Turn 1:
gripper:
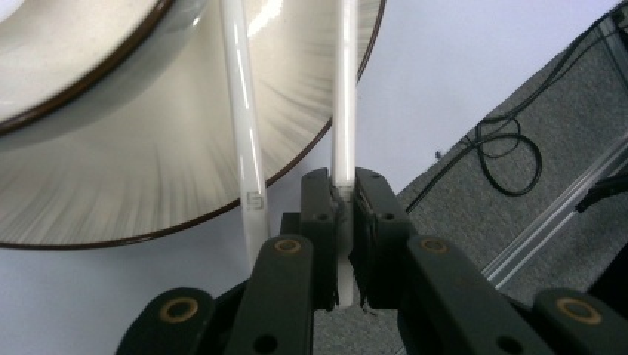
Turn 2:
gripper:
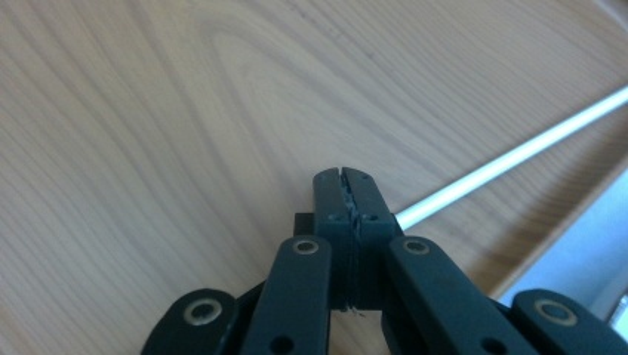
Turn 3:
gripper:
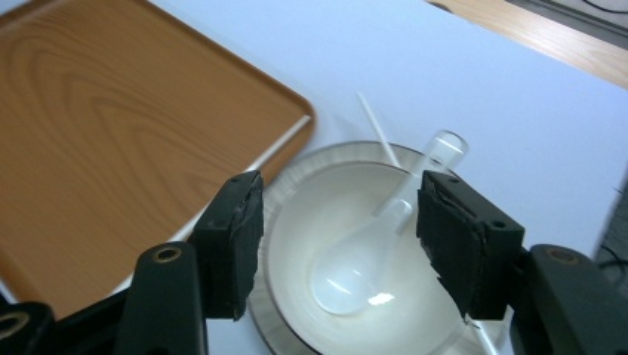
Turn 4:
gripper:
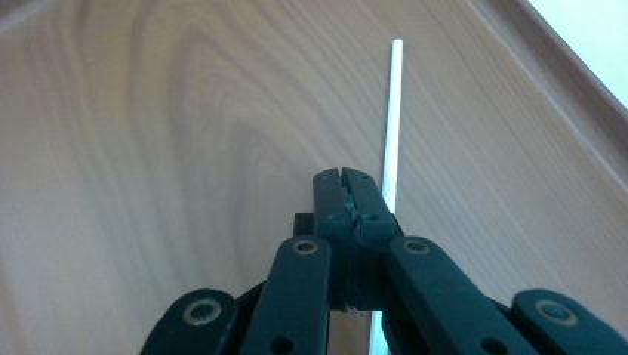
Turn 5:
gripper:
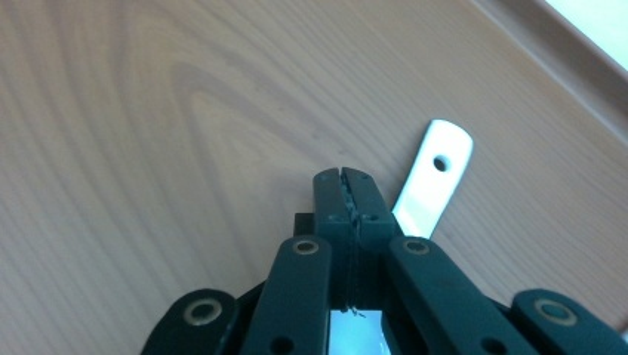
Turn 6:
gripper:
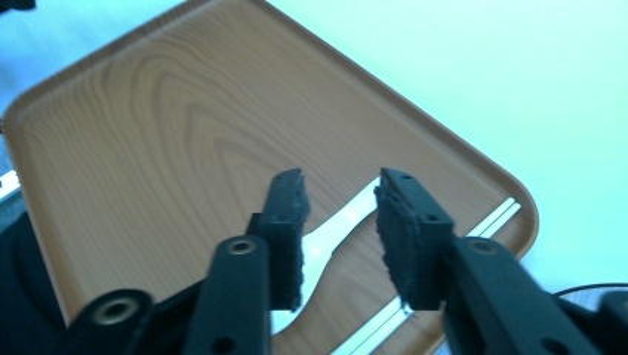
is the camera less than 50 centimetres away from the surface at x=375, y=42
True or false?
true

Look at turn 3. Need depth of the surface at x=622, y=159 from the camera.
29.3 centimetres

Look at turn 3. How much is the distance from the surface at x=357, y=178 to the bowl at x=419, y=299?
9.0 centimetres

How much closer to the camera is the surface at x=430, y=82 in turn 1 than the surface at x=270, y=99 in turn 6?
12.7 centimetres

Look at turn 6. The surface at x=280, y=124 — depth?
25.4 centimetres

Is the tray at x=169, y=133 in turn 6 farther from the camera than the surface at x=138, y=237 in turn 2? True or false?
true

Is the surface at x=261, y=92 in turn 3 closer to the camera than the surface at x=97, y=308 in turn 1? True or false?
false

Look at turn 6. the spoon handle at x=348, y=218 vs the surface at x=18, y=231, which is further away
the surface at x=18, y=231

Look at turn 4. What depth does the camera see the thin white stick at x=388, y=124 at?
13.3 centimetres

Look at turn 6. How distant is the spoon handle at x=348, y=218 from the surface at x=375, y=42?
17.9 centimetres

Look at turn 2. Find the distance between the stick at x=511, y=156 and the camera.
11.2 centimetres

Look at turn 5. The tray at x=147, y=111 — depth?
12.7 centimetres

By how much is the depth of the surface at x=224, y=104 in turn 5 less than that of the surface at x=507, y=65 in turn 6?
13.4 centimetres

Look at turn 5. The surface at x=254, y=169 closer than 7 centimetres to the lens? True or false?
false

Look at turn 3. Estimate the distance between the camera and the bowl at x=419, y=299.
21.1 centimetres

